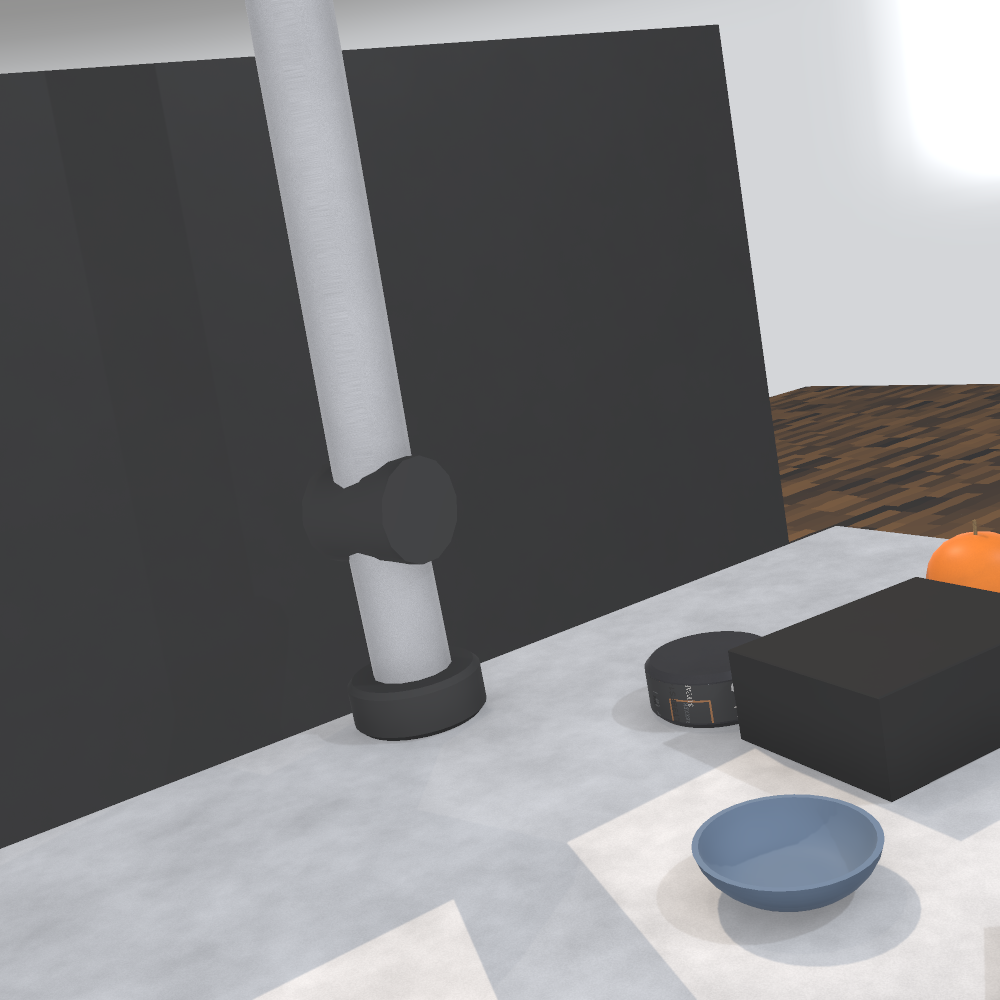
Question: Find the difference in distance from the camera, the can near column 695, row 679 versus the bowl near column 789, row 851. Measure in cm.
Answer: Close to 15.6 cm.

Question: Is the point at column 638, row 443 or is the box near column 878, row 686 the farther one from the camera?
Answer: The point at column 638, row 443 lies farther out.

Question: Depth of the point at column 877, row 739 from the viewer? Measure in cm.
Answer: The point at column 877, row 739 sits about 58.5 cm away.

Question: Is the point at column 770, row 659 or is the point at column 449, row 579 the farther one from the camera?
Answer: That would be the point at column 449, row 579.

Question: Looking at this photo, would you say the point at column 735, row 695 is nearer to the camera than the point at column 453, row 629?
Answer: Yes.

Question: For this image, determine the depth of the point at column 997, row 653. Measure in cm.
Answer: Maybe 61.5 cm.

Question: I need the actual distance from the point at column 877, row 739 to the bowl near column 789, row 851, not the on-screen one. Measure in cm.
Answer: 7.7 cm

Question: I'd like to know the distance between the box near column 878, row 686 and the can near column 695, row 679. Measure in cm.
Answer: They're about 14.0 cm apart.

